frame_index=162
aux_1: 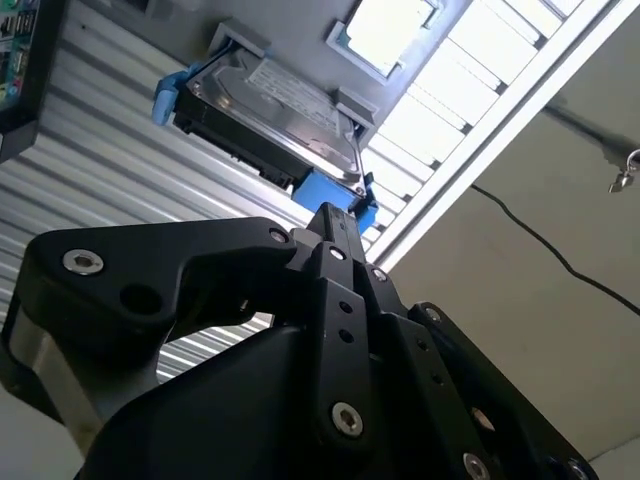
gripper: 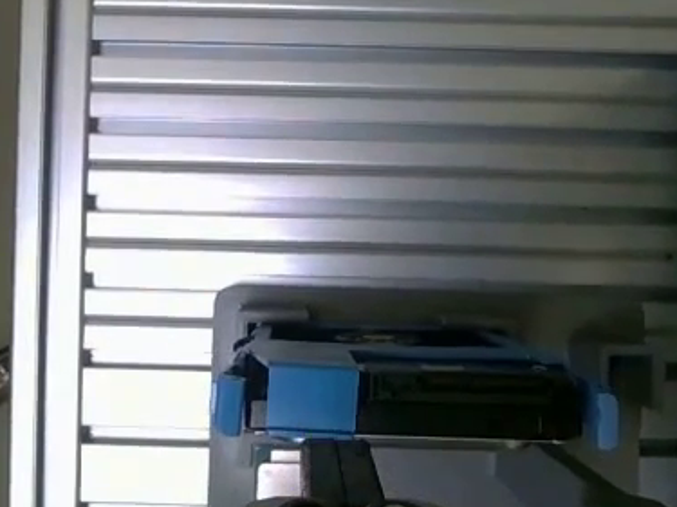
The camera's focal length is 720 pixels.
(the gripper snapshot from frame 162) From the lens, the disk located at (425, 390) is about 0.213 meters away.
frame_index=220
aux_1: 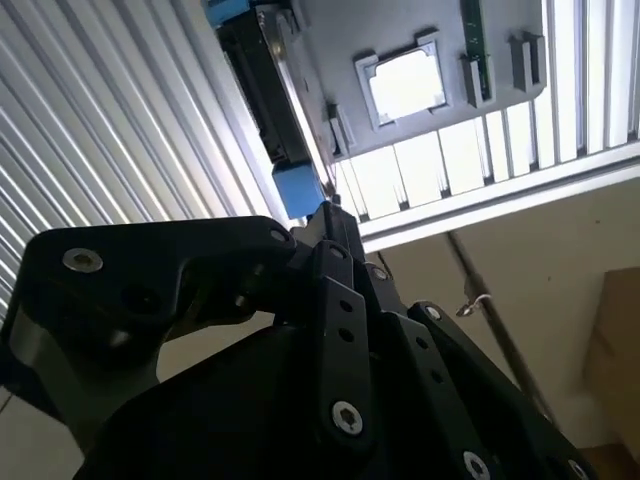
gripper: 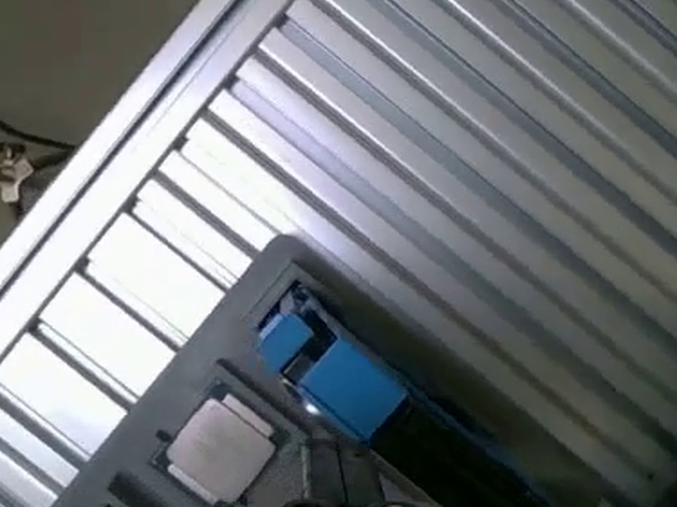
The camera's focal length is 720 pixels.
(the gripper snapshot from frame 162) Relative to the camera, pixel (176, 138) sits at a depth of 0.361 meters.
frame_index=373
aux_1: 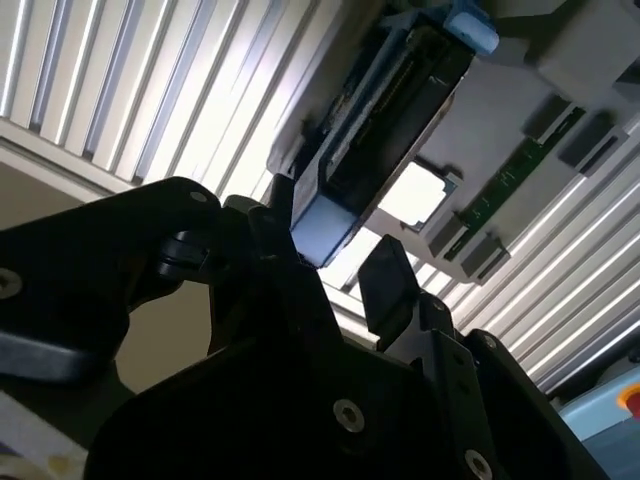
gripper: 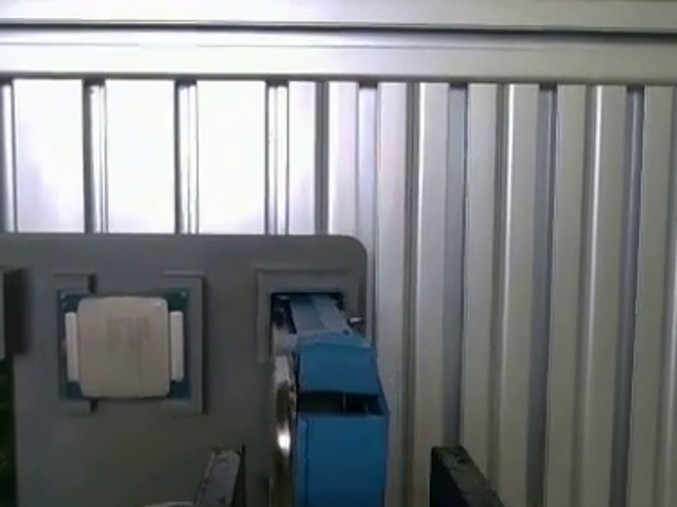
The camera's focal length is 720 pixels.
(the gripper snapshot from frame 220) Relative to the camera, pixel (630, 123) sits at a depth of 0.376 meters.
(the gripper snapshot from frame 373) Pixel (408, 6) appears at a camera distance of 0.311 meters.
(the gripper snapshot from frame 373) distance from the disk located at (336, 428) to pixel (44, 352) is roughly 0.185 meters
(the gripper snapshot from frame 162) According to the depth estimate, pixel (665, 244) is 0.377 meters from the camera.
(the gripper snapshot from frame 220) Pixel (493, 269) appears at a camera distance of 0.371 meters.
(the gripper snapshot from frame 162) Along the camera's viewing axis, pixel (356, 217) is 0.366 meters out.
